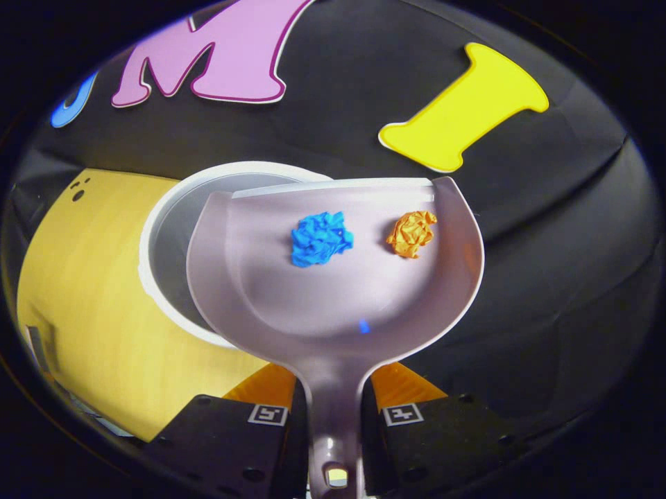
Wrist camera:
what depth is the spot at [268, 247] at
Report lengths in inches. Answer in JSON.
=> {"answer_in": 6.7}
If you stretched a string from the spot at [237, 202] straight to the spot at [374, 119], how long would it be, in inches? Answer in JSON.
=> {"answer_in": 7.3}
Could you figure out which of the spot at [382, 283] and the spot at [374, 119] is farther away? Answer in JSON.
=> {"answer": "spot at [374, 119]"}
The spot at [248, 390] vs the spot at [237, 202], which is nearer the lens? Answer in JSON.
=> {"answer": "spot at [248, 390]"}
Let me know the depth of the spot at [341, 194]. Report lengths in inches. Answer in JSON.
=> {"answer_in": 7.0}
How much is the distance from the spot at [341, 194] to the spot at [248, 390], in inches? Answer in JSON.
=> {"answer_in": 6.6}
Quick one: depth of the spot at [380, 99], in inches? Answer in JSON.
=> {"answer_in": 7.3}
What's the 3D distance the spot at [380, 99] to the spot at [382, 283], in inches? Answer in JSON.
=> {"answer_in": 8.5}
